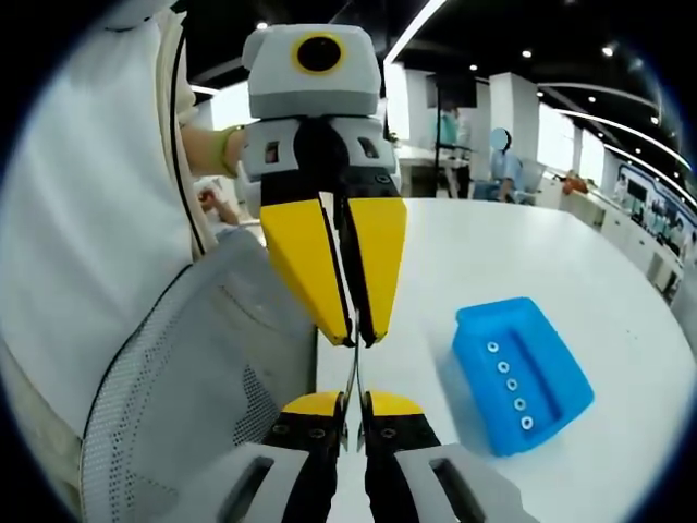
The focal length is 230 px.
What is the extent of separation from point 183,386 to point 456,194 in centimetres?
239.0

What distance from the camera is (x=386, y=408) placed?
3.31 inches

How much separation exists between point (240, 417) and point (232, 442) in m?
0.030

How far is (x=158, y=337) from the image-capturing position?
0.134m

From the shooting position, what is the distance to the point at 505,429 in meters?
0.131

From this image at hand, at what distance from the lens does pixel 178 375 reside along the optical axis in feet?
0.454

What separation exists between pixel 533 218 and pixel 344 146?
0.839 m

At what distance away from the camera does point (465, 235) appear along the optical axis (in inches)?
19.47

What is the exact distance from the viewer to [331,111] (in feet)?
0.363

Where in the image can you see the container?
(550,409)

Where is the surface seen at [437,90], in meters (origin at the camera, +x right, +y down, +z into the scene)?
(0.645, -1.413, 1.214)

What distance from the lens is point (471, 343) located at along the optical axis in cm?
20.5

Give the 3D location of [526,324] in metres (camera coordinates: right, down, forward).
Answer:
(0.227, 0.059, 0.232)

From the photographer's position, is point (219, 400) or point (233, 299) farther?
point (233, 299)

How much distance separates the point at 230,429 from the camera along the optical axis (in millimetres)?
155

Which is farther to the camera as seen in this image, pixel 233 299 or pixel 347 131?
pixel 233 299

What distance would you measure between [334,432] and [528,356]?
10.91 inches

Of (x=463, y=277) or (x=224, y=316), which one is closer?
(x=224, y=316)
